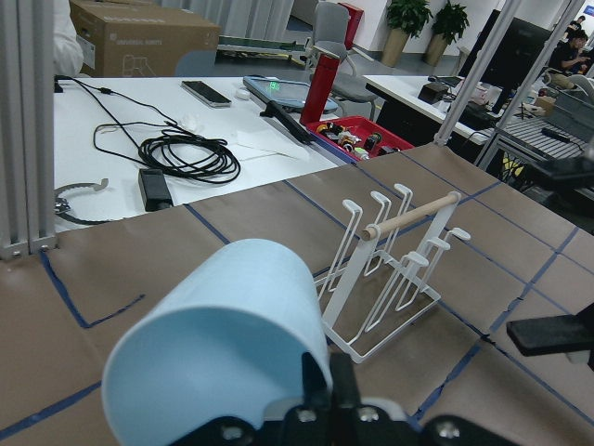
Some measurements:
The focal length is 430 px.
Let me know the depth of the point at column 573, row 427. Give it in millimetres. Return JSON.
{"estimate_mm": 586}
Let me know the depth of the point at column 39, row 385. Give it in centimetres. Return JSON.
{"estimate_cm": 41.8}
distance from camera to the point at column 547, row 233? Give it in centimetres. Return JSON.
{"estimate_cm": 108.1}
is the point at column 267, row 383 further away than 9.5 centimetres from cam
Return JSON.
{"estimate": true}
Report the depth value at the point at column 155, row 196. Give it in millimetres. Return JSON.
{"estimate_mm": 798}
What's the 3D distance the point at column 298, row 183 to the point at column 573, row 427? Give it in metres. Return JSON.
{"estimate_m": 0.613}
